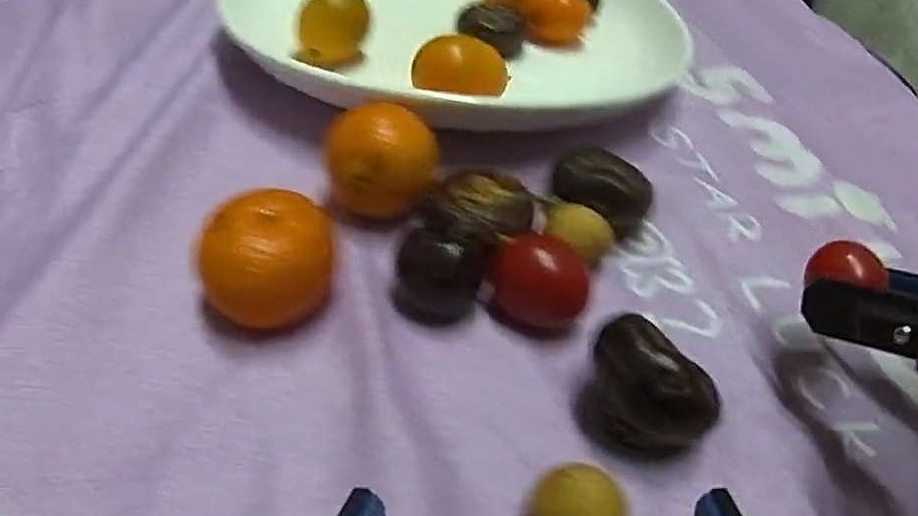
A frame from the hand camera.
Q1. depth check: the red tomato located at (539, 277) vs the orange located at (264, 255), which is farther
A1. red tomato

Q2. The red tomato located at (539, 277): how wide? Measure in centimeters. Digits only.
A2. 3.1

